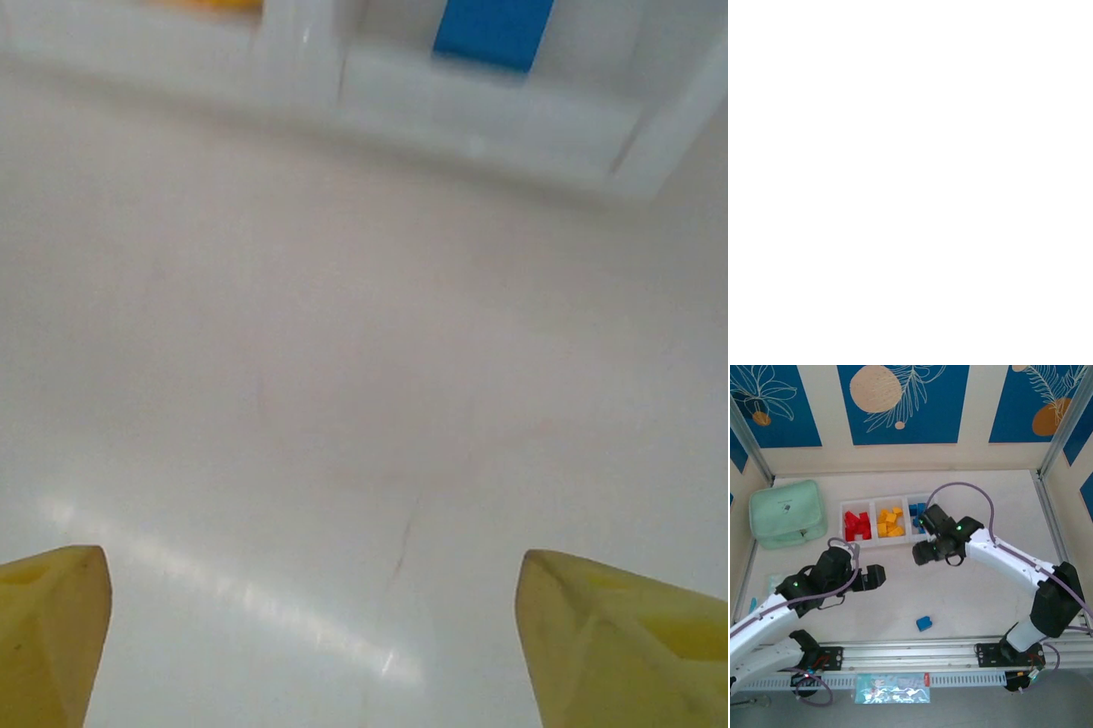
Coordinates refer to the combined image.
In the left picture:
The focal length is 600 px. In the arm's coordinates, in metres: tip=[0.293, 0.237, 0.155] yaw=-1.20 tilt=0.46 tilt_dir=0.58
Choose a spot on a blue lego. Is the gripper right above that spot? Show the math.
Blue lego: pixel (495, 31)
Spot straight below the gripper: (350, 444)
Gap right in the image: about 0.046 m
Gap up in the image: about 0.138 m
Image right, in the arm's axes = (cos(yaw), sin(yaw)) = (cos(-1.20), sin(-1.20)) = (0.362, -0.932)
Image up, in the arm's axes = (-sin(yaw), cos(yaw)) = (0.932, 0.362)
Move = gap right * image right + gap up * image up = 0.046 * (0.362, -0.932) + 0.138 * (0.932, 0.362) = (0.145, 0.007) m
New position = tip + move = (0.293, 0.237) + (0.145, 0.007) = (0.438, 0.244) m
Distance to move = sqrt(0.145^2 + 0.007^2) = 0.145 m
Lined up (within 0.02 m)? 0.145 >= 0.02, so no
